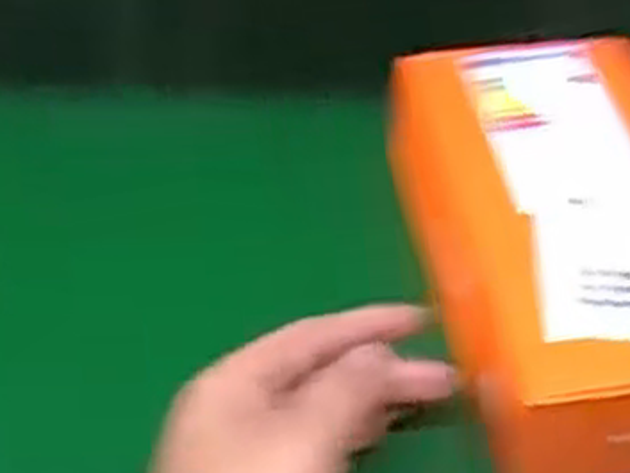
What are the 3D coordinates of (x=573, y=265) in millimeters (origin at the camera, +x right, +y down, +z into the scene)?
(95, 11, 470)

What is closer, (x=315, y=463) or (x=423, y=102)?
(x=315, y=463)

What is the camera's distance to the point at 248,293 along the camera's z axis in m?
0.886

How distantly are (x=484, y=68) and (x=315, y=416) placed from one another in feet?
0.688

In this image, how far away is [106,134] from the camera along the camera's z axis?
32.69 inches

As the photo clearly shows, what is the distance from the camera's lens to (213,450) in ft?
1.263

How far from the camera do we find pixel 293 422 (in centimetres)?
39.1

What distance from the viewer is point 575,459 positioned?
0.448 meters

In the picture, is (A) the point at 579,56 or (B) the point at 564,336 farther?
(A) the point at 579,56

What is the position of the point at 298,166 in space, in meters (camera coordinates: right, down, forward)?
(-0.011, -0.048, 0.897)

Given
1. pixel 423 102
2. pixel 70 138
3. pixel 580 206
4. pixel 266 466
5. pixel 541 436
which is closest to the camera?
pixel 266 466

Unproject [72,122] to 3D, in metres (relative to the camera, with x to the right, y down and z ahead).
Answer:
(-0.150, -0.071, 0.815)

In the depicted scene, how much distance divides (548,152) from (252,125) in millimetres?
397

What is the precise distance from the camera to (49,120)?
2.654ft

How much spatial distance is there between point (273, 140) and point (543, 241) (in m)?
0.434

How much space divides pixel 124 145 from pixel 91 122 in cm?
2.9

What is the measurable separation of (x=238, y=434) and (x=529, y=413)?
0.345 ft

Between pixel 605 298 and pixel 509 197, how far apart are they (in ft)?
0.193

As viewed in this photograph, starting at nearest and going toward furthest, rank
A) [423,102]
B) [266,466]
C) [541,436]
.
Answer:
[266,466] → [541,436] → [423,102]

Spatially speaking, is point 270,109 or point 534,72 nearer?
point 534,72

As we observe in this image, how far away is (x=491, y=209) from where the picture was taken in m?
0.492

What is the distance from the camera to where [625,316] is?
45.4 cm

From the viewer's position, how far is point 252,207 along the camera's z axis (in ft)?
2.907
